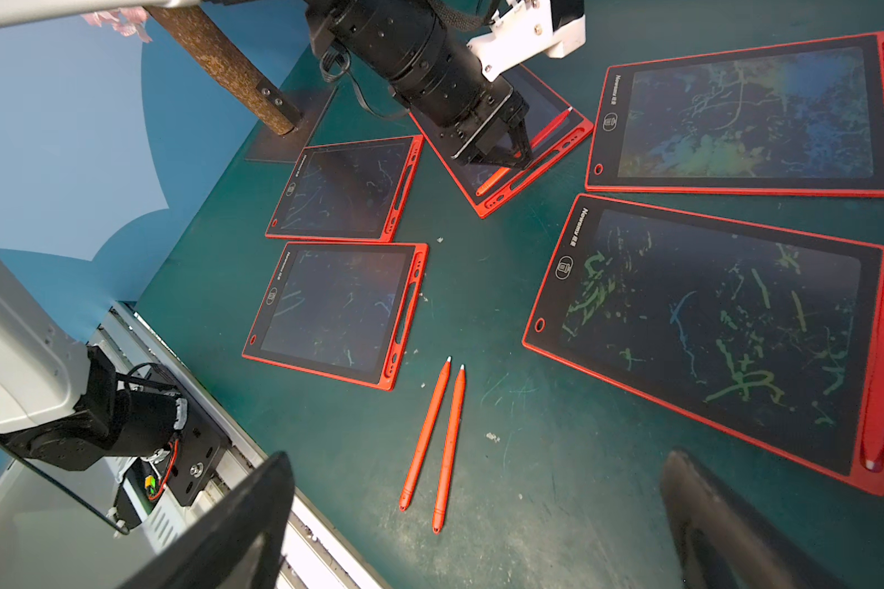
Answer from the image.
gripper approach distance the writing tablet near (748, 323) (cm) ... 15.7
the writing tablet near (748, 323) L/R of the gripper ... right
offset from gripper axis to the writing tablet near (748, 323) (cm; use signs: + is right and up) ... 19.4, -6.5
